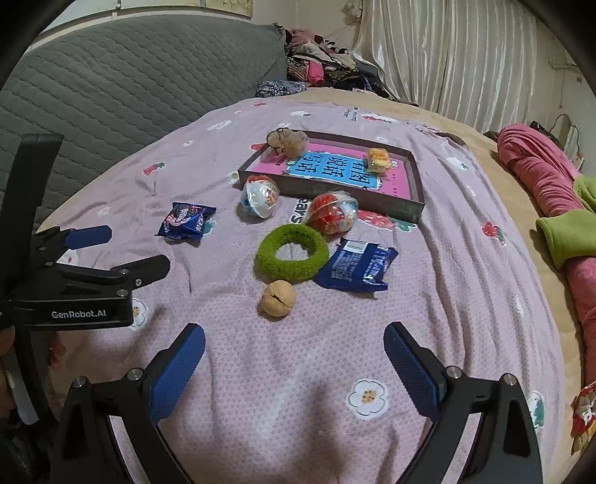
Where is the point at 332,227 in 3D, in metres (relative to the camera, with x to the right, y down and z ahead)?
(0.042, -0.038, 0.259)

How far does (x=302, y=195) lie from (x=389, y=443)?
34.0cm

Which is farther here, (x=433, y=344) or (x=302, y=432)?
(x=433, y=344)

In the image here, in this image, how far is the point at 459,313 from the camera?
0.195 meters

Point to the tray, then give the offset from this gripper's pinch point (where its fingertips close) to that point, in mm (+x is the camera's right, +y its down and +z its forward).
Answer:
(413,208), offset (175, -114, 175)

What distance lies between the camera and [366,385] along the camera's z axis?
0.157 metres

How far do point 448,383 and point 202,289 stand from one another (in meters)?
0.219

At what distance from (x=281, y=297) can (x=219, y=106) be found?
1066 mm

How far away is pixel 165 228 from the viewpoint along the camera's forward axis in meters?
0.265

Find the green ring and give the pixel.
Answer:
(291,252)

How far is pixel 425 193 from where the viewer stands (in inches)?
14.11

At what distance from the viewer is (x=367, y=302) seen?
0.209 metres

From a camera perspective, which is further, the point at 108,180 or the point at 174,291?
the point at 108,180

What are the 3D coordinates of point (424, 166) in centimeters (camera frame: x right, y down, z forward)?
(29.3, -21.4, 43.0)

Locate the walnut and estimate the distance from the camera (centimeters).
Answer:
(277, 298), 19.0 centimeters

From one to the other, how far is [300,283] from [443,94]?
2.801m

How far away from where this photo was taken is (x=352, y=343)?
0.181 meters

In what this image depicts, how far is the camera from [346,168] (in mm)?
410

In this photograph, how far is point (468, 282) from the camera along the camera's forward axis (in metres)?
0.221

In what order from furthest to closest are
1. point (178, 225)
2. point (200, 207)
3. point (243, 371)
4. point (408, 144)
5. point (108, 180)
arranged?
point (408, 144)
point (108, 180)
point (200, 207)
point (178, 225)
point (243, 371)
